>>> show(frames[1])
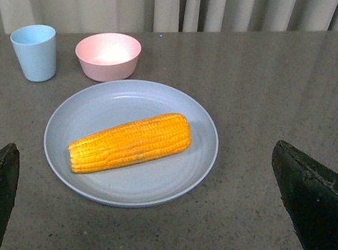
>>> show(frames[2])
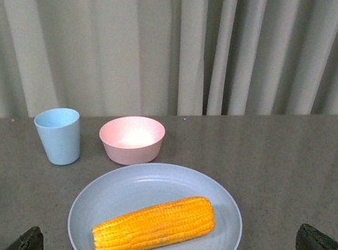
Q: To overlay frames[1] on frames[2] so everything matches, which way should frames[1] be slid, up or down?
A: down
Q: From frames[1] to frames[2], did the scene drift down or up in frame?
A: down
